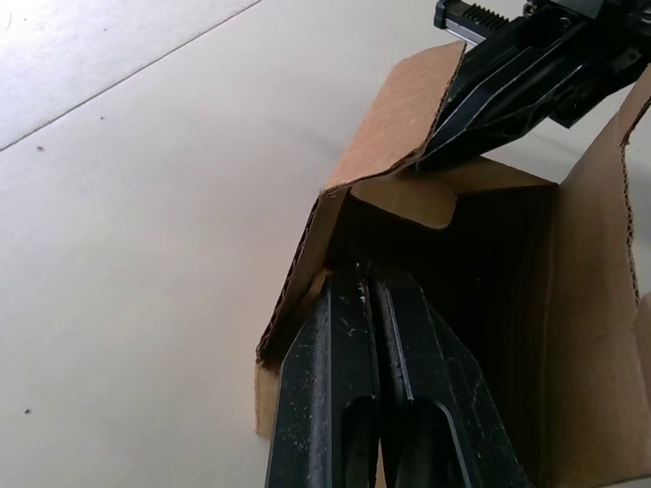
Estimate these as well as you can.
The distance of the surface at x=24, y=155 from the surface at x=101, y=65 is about 3.0 in.
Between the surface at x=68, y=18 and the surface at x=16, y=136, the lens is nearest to the surface at x=16, y=136.
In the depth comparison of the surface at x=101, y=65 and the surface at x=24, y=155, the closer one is the surface at x=24, y=155.
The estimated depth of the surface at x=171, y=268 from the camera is 6.2 in.
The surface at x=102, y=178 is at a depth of 7.1 in.
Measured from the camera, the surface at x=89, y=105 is 8.1 in away.
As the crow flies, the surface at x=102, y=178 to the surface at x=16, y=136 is 1.9 in.
